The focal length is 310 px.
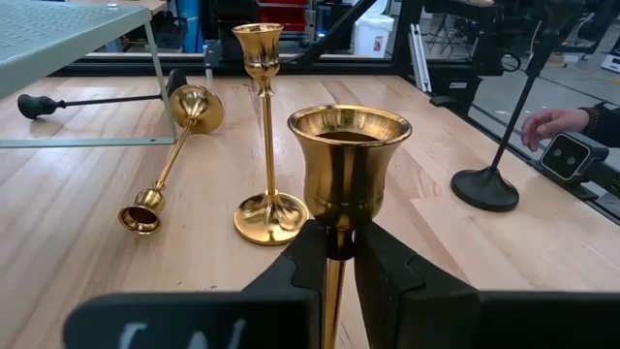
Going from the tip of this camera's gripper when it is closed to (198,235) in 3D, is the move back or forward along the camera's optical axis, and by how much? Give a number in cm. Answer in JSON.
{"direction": "forward", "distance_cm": 15.7}

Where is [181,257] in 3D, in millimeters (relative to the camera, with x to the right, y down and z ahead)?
(-103, 63, 245)

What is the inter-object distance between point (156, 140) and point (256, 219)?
8.12 inches

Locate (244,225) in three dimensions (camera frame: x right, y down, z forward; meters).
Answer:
(-0.059, 0.041, 0.272)

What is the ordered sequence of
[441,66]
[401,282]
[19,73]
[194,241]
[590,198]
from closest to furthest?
1. [401,282]
2. [19,73]
3. [194,241]
4. [590,198]
5. [441,66]

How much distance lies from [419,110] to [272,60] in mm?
406

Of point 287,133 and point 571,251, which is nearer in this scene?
point 571,251

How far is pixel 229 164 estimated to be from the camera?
1.182ft

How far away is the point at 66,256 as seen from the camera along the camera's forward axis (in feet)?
0.780

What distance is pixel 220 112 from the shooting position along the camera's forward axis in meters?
0.404

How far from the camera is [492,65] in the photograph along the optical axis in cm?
76.5

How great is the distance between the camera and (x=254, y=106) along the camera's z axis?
20.05 inches

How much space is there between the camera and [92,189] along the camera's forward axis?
12.05 inches

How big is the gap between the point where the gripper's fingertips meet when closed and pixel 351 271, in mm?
149

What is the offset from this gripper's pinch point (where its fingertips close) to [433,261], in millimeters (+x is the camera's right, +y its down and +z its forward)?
(90, 51, 150)

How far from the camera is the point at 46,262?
0.759ft

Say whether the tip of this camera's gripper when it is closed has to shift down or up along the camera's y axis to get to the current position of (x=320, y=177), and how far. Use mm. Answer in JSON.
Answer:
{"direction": "up", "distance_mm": 19}

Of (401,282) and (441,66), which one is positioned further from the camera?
(441,66)

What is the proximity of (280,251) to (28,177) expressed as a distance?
272 millimetres

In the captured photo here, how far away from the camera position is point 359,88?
616 mm

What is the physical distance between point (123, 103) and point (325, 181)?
512mm

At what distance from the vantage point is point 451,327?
0.141 feet

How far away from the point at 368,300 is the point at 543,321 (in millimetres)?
51

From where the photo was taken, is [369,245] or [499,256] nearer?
[369,245]

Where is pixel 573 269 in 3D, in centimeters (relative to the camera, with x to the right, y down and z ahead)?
(22.1, 7.8, 26.3)

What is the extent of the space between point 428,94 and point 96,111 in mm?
575

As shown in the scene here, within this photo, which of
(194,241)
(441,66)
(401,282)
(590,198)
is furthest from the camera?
(441,66)
